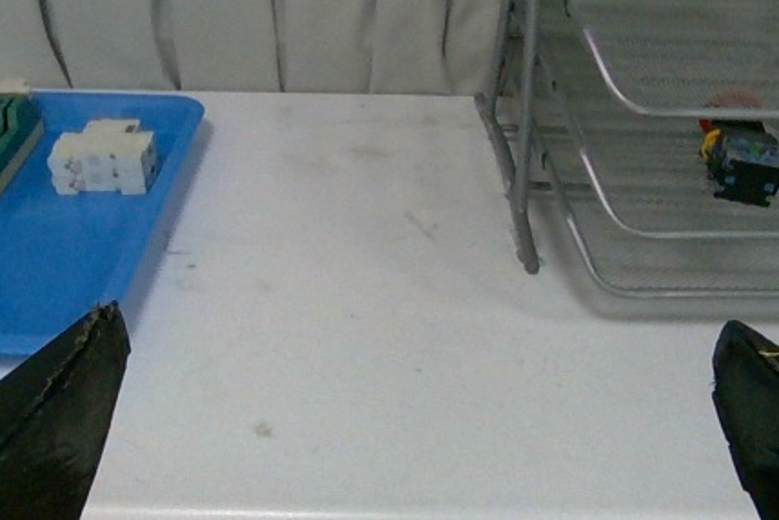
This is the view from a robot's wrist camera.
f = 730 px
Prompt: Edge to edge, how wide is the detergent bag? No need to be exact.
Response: I don't see the detergent bag anywhere in the frame.

